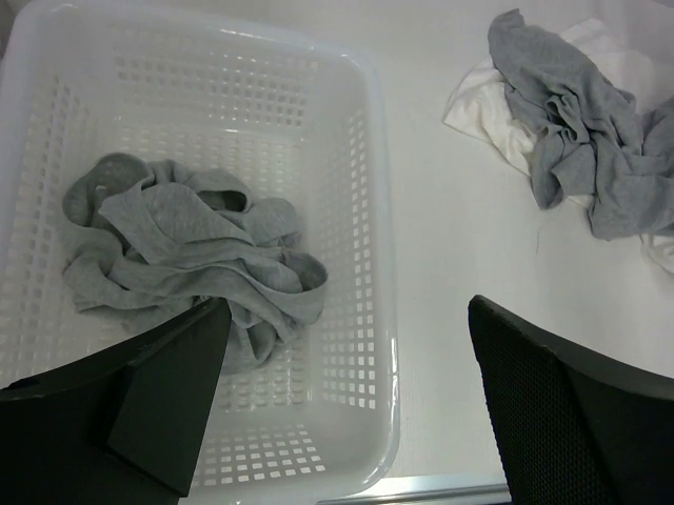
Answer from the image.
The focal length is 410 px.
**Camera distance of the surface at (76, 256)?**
299mm

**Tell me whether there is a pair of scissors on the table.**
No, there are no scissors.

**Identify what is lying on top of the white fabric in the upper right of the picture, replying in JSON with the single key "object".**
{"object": "crumpled grey cloth"}

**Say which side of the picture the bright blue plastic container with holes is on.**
It's on the left, but it's white, not blue.

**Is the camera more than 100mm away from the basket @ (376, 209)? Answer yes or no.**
yes

